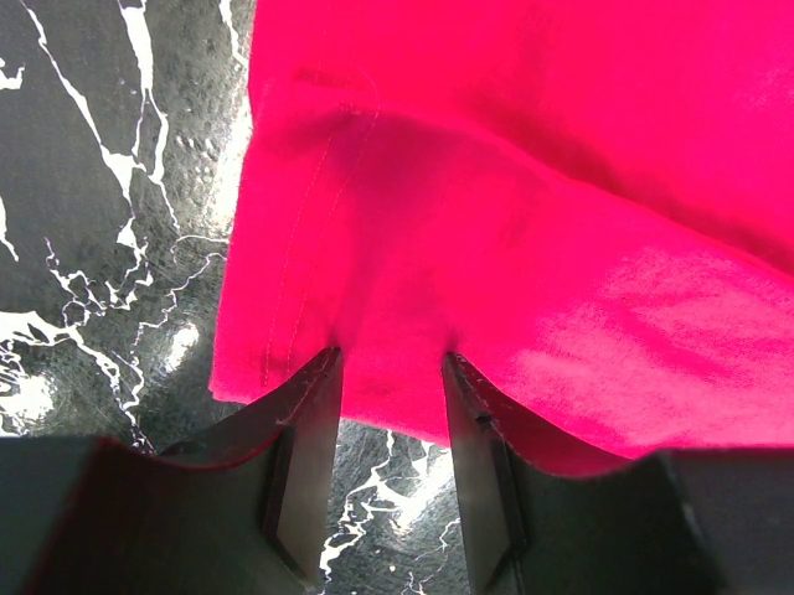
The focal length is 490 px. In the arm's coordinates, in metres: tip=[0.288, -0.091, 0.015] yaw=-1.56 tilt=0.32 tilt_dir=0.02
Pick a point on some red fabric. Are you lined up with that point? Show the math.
Red fabric: pixel (541, 189)
Spot straight below the gripper: (392, 359)
Gap right in the picture ≈ 0.037 m
Gap up in the picture ≈ 0.056 m
Picture right, in the arm's axes = (cos(yaw), sin(yaw)) = (cos(-1.56), sin(-1.56)) = (0.011, -1.000)
Picture up, in the arm's axes = (-sin(yaw), cos(yaw)) = (1.000, 0.011)
Move = gap right × picture right + gap up × picture up = 0.037 × (0.011, -1.000) + 0.056 × (1.000, 0.011) = (0.056, -0.036) m
Target = tip + move = (0.288, -0.091) + (0.056, -0.036) = (0.344, -0.127) m
Length of the move = √(0.056² + (-0.036)²) = 0.067 m
Lined up (within 0.02 m)? 0.067 ≥ 0.02, so no
